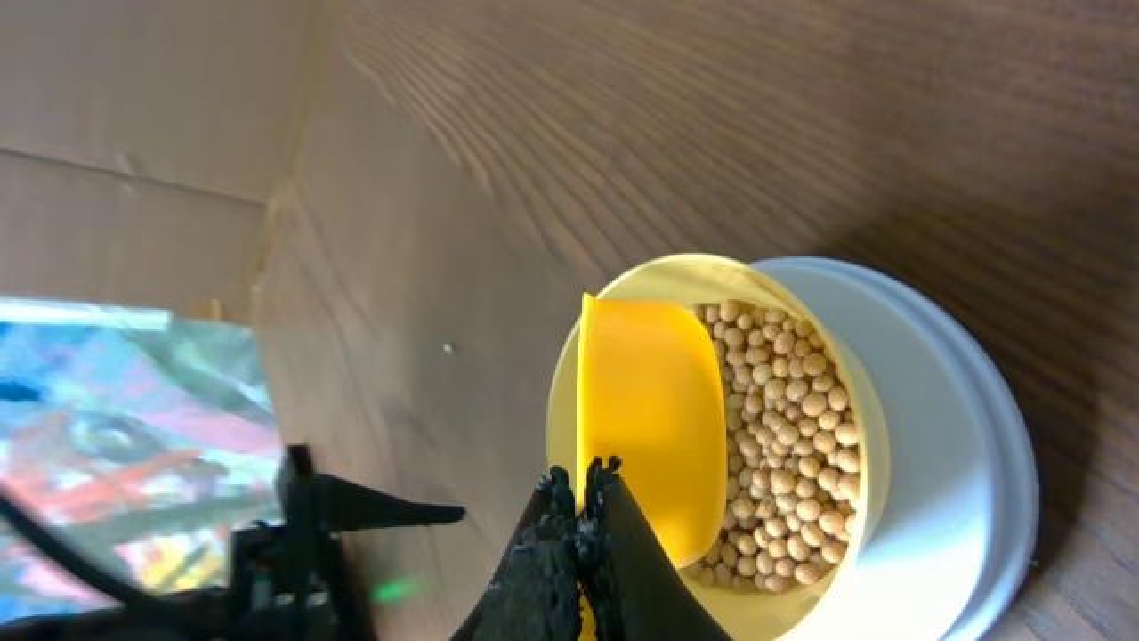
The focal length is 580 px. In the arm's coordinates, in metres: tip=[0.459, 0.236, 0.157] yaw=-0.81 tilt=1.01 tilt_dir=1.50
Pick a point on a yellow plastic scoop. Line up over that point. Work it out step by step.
Yellow plastic scoop: pixel (650, 394)
Where the gripper would land: (843, 500)
Error right in the image ~ 0.001 m
Error up in the image ~ 0.024 m
Image right, in the arm's axes = (cos(yaw), sin(yaw)) = (cos(-0.81), sin(-0.81)) = (0.689, -0.724)
Image up, in the arm's axes = (-sin(yaw), cos(yaw)) = (0.724, 0.689)
Move = error right * image right + error up * image up = 0.001 * (0.689, -0.724) + 0.024 * (0.724, 0.689) = (0.018, 0.016) m
New position = tip + move = (0.459, 0.236) + (0.018, 0.016) = (0.477, 0.252) m
Length of the move = sqrt(0.018**2 + 0.016**2) = 0.024 m
Already lined up (within 0.02 m)? 0.024 >= 0.02, so no
